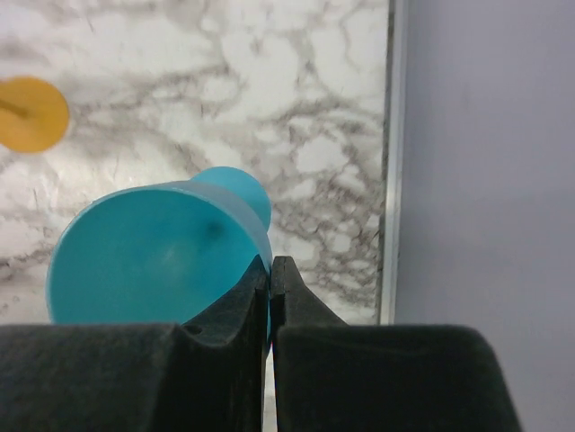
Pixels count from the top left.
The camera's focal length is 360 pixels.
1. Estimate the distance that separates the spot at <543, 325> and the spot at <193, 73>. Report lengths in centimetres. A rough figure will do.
About 37 cm.
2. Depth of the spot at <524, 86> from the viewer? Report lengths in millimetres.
About 257 mm.
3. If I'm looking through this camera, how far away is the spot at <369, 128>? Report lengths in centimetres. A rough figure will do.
About 39 cm.
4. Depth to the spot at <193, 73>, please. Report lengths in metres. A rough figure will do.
About 0.36 m.
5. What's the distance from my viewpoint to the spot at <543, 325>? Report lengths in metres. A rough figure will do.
About 0.23 m.
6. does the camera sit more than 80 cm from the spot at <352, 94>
No.
